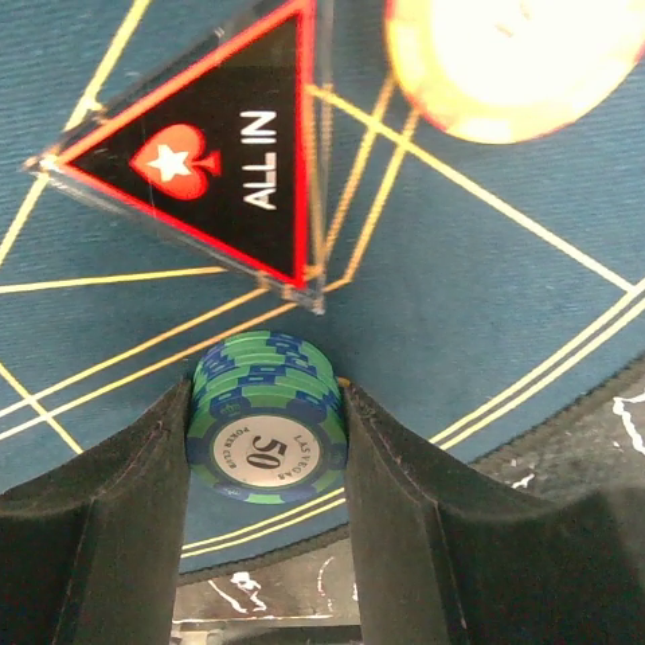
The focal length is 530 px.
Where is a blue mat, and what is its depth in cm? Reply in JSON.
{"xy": [7, 161], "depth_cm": 11.2}
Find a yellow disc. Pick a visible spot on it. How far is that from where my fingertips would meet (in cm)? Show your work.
Where the fingertips would meet: at (269, 398), depth ~ 14.9 cm
Yellow disc: at (516, 55), depth ~ 8.1 cm
Ahead = object depth - fingertip depth = 8.1 - 14.9 = -6.8 cm
Right of the fingertips ~ 3.9 cm
Down from the fingertips ~ -6.2 cm
Distance = sqrt(ahead**2 + right**2 + down**2) = sqrt((-6.8)**2 + 3.9**2 + (-6.2)**2) = 10.0 cm
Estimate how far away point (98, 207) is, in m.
0.118
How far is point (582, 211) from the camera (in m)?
0.116
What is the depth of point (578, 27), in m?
0.078
